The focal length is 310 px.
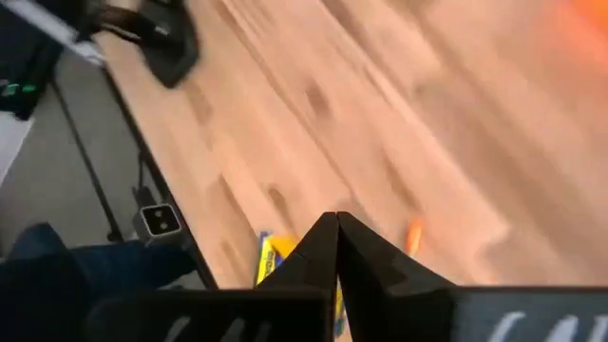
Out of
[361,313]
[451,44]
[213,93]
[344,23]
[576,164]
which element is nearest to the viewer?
[361,313]

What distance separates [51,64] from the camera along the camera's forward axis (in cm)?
57.4

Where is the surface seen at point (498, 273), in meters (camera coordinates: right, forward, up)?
(0.151, 0.243, -0.082)

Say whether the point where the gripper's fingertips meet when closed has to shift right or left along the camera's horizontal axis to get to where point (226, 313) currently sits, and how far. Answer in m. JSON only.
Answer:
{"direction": "left", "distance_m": 0.020}

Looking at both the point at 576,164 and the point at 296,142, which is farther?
the point at 296,142

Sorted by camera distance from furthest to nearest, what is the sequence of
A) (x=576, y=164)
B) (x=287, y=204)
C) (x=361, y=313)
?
1. (x=287, y=204)
2. (x=576, y=164)
3. (x=361, y=313)

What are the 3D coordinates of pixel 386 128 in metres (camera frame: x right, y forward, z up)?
(0.070, 0.283, 0.038)

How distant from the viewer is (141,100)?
0.46 meters

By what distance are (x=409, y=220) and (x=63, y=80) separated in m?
0.67

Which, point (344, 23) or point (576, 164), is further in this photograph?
point (344, 23)

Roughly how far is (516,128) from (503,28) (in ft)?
0.26

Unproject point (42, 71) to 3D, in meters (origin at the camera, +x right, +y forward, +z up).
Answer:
(-0.517, 0.584, 0.190)

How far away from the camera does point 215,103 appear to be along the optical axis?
38.4cm

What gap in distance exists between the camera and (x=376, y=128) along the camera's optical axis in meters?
0.29

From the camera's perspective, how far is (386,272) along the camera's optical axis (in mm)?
64

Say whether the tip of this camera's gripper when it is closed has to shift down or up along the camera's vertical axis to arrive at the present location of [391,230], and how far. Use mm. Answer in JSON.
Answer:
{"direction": "down", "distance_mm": 37}

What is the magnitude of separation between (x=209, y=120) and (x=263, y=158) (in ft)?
0.32

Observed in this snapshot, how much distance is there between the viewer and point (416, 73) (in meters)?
0.27

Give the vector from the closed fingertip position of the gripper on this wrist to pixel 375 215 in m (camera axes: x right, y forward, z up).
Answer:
(0.052, 0.181, -0.024)

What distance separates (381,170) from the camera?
28.6 centimetres

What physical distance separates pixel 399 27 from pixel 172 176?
13.40 inches

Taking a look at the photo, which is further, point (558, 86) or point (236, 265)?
point (236, 265)

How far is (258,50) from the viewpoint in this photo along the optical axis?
13.77 inches

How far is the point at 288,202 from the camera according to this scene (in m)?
0.34

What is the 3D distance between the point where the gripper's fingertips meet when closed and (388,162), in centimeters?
18.6

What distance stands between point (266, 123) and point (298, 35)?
3.92 inches

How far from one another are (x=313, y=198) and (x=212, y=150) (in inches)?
6.05
